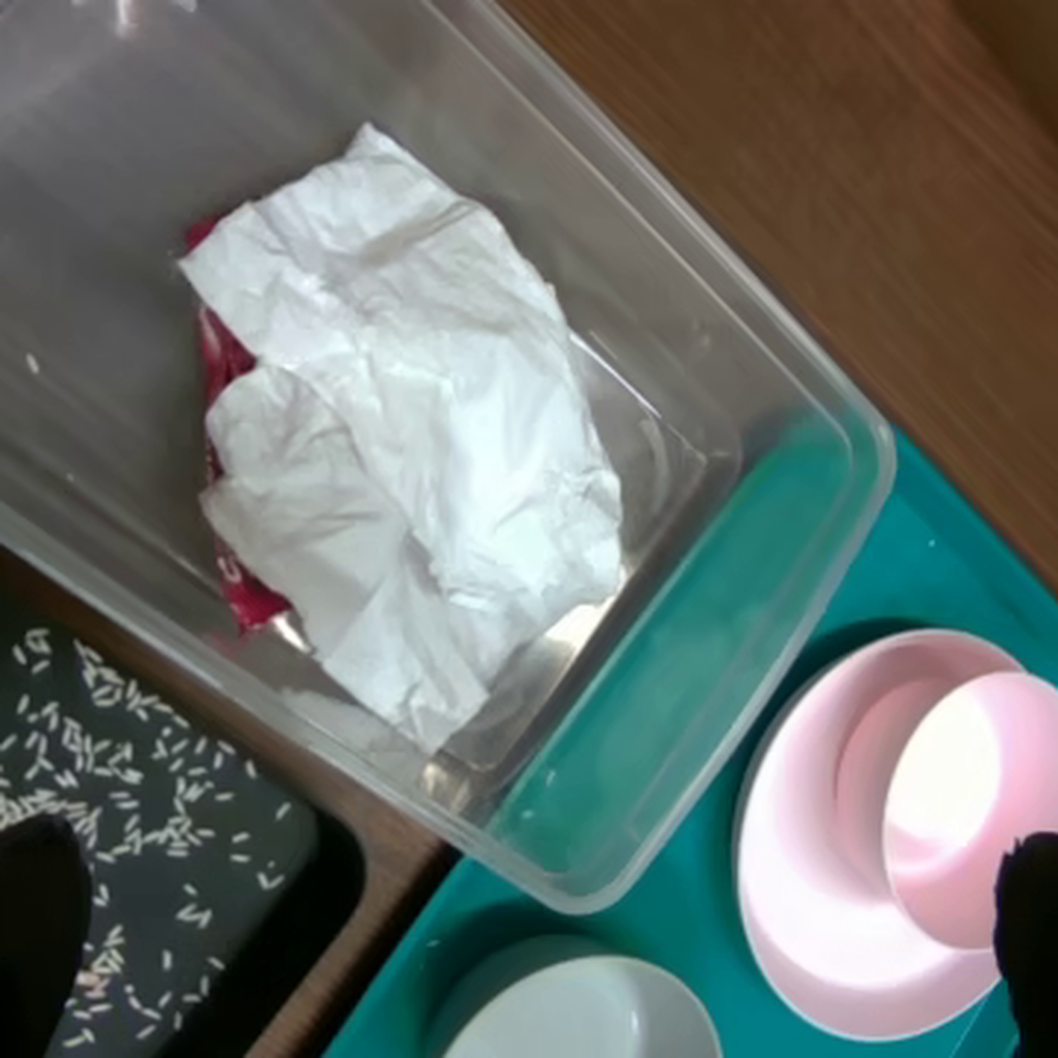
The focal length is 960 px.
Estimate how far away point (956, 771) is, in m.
0.454
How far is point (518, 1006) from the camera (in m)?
0.380
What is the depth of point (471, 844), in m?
0.270
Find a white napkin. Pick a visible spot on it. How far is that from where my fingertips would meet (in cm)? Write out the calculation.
Where the fingertips would meet: pixel (538, 870), depth ≈ 9.5 cm
White napkin: pixel (415, 498), depth ≈ 30.6 cm
Ahead = object depth − fingertip depth = 30.6 − 9.5 = 21.1 cm
Right of the fingertips ≈ -4.1 cm
Down from the fingertips ≈ -4.5 cm
Total distance = √(ahead² + right² + down²) = √(21.1² + (-4.1)² + (-4.5)²) = 22.0 cm
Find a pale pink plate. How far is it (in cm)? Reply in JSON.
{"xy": [868, 980], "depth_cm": 44.3}
